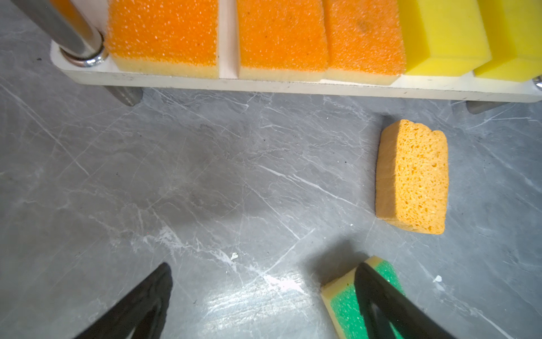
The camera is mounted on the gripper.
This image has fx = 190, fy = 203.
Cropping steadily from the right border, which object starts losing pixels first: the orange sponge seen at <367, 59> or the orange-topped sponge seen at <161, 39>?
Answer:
the orange sponge
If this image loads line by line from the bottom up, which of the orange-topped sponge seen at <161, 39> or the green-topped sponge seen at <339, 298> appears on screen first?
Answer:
the green-topped sponge
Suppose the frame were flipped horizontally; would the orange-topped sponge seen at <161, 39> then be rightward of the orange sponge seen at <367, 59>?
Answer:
yes
